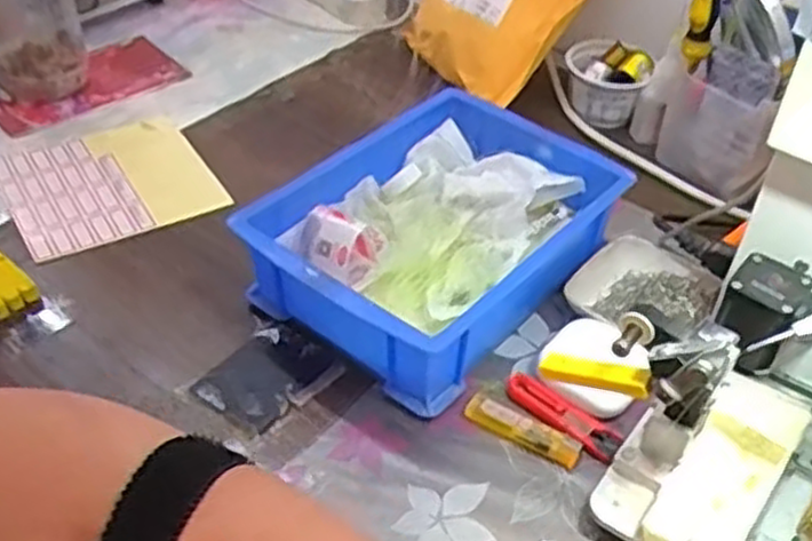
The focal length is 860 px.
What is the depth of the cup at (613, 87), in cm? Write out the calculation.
Edges: (607, 39), (607, 130)
Actual size ≈ 8.4 cm
Size in pixels = 130 - 39 = 91 px
Depth = focal length · actual size / size in pixels = 860 · 8.4 / 91 = 79.4 cm
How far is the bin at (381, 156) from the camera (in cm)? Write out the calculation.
Edges: (228, 222), (633, 176)
Actual size ≈ 29.7 cm
Size in pixels = √((633 - 228)² + (222 - 176)²) = 408 px
Depth = focal length · actual size / size in pixels = 860 · 29.7 / 408 = 62.6 cm
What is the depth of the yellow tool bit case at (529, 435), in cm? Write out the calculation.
Edges: (467, 403), (579, 459)
Actual size ≈ 7.9 cm
Size in pixels = √((579 - 467)² + (459 - 403)²) = 125 px
Depth = focal length · actual size / size in pixels = 860 · 7.9 / 125 = 54.4 cm
